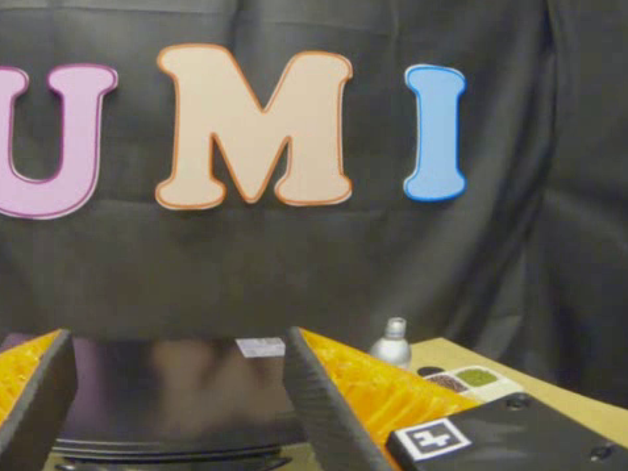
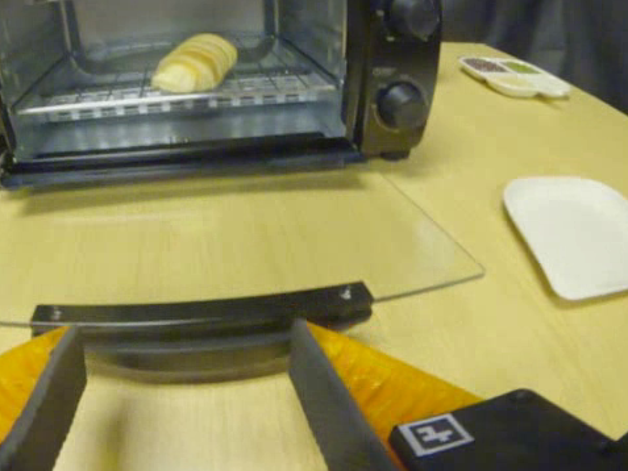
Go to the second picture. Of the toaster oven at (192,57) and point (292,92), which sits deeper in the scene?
point (292,92)
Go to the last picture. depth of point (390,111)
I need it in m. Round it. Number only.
0.30
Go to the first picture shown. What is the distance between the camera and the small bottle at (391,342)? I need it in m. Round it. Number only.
0.56
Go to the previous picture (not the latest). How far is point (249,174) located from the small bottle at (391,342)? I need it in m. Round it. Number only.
0.38
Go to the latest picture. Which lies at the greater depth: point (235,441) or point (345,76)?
point (345,76)
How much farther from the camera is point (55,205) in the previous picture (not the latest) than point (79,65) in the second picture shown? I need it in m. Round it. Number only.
0.24
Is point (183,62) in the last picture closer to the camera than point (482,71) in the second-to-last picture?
yep
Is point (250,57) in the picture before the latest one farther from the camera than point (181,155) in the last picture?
yep
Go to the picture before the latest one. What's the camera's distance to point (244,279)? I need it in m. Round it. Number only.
0.73
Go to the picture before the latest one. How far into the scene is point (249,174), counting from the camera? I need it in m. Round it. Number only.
0.69
